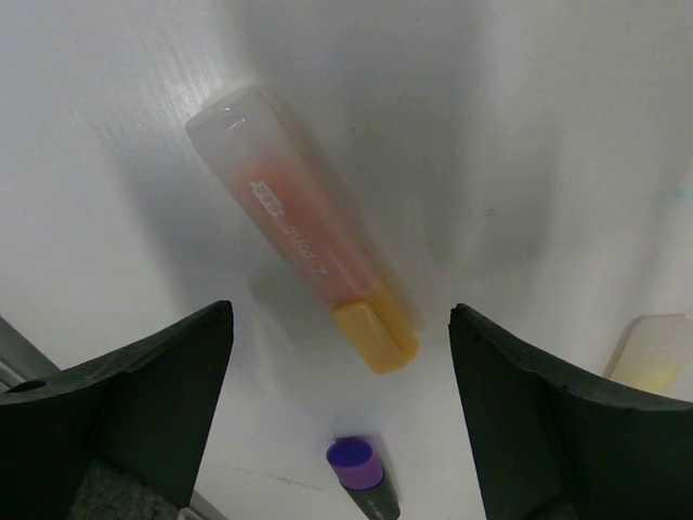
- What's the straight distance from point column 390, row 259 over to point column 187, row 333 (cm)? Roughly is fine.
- 7 cm
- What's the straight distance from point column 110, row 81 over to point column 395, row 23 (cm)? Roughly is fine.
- 8 cm
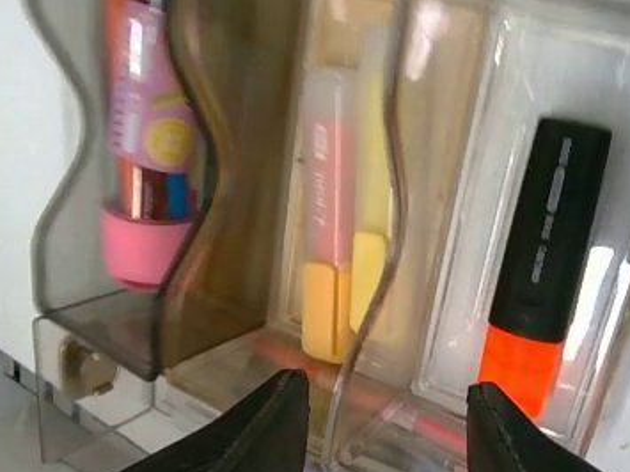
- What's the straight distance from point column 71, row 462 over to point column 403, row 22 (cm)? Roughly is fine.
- 38 cm
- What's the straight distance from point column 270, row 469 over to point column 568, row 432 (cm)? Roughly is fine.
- 17 cm
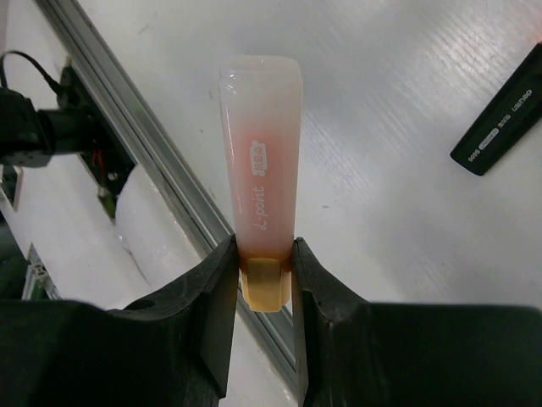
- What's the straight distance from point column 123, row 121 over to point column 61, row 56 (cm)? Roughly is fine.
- 17 cm
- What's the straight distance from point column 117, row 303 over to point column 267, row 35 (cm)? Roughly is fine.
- 51 cm
